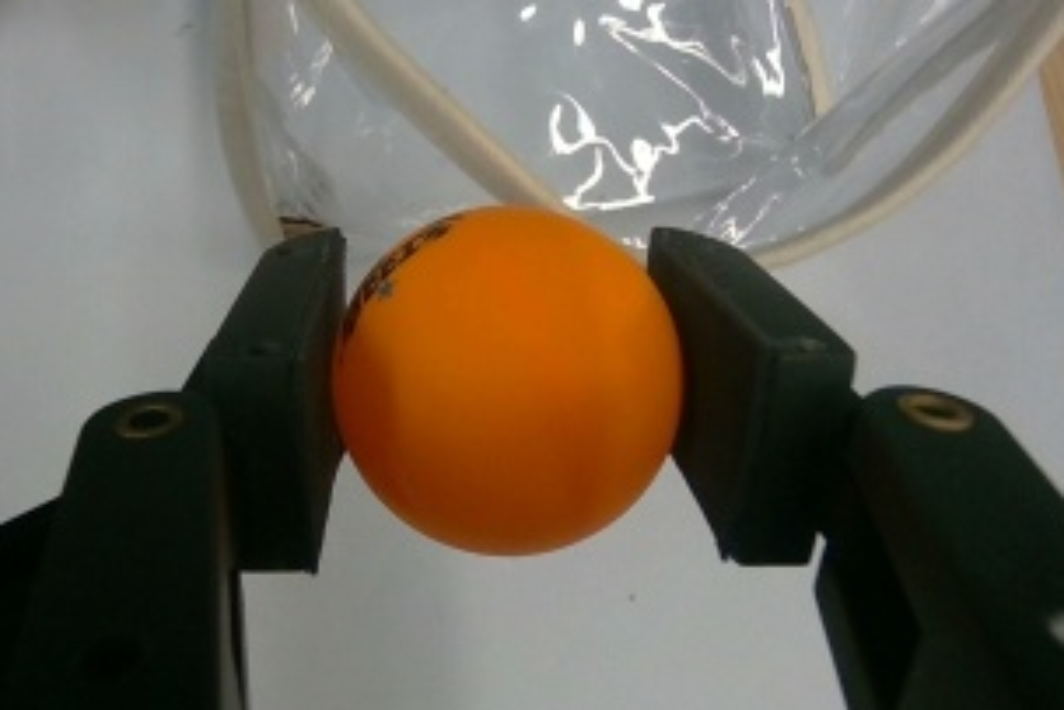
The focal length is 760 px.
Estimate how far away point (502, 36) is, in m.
0.34
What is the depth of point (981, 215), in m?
0.32
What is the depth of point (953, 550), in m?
0.06
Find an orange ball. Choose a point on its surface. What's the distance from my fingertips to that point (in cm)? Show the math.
Where the fingertips would meet: at (503, 351), depth ≈ 11.2 cm
Orange ball: at (509, 358), depth ≈ 8.6 cm
Ahead = object depth − fingertip depth = 8.6 − 11.2 = -2.6 cm
Right of the fingertips ≈ -0.1 cm
Down from the fingertips ≈ -0.1 cm
Total distance = √(ahead² + right² + down²) = √((-2.6)² + (-0.1)² + (-0.1)²) = 2.6 cm
